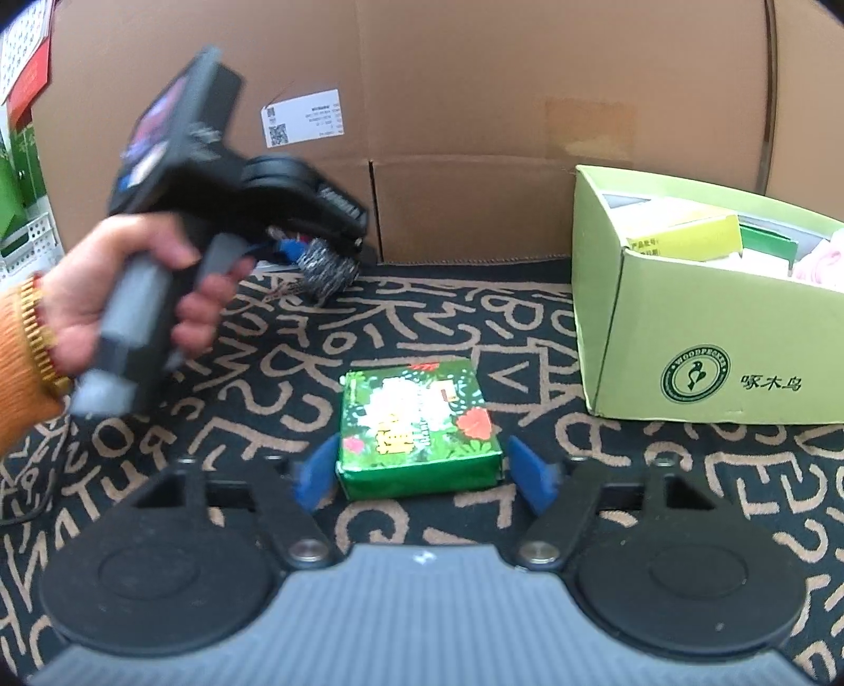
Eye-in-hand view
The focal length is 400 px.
Prompt: How wide is the green floral box at (417, 428), for grasping purposes (cm)? Digits only.
Response: 5

Prompt: Any idea how far the lime cardboard box at (702, 338) is from the green floral box at (417, 428) (cm)? Digits only.
Response: 12

